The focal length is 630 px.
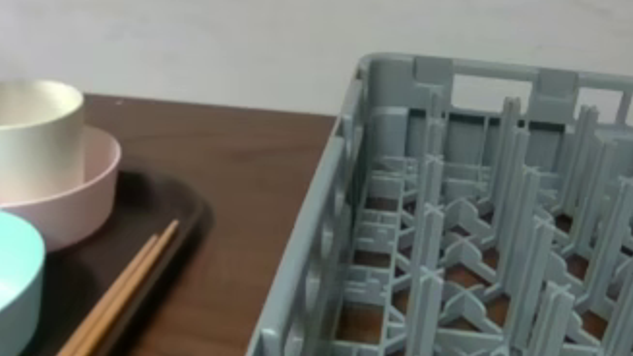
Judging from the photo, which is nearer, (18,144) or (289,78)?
(18,144)

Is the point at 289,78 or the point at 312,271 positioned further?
the point at 289,78

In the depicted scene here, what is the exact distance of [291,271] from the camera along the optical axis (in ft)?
0.775

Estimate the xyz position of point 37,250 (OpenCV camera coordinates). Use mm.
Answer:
(-143, 38, 334)

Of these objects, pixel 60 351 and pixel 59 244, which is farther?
pixel 59 244

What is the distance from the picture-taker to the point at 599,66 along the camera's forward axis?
1.836ft

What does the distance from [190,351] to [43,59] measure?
0.432m

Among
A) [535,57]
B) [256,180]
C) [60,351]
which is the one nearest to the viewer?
[60,351]

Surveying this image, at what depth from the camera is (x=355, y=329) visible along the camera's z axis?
0.345m

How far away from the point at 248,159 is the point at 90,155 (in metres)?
0.143

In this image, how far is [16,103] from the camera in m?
0.411

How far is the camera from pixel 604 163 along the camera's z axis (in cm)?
45.4

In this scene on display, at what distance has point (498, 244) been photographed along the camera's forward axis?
1.365 feet

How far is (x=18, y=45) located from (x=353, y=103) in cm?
41.8

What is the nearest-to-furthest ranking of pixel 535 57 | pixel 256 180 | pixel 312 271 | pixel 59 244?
pixel 312 271 < pixel 59 244 < pixel 256 180 < pixel 535 57

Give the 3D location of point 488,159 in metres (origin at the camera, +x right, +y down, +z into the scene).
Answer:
(0.140, -0.015, 0.501)

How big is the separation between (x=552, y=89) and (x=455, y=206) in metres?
0.119

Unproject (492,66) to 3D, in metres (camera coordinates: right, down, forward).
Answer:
(0.134, -0.084, 0.471)

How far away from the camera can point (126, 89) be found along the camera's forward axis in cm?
65.1

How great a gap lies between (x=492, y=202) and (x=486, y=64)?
0.105m

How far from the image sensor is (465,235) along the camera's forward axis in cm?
43.4

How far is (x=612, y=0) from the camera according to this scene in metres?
0.531

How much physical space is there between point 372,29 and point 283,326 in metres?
0.416
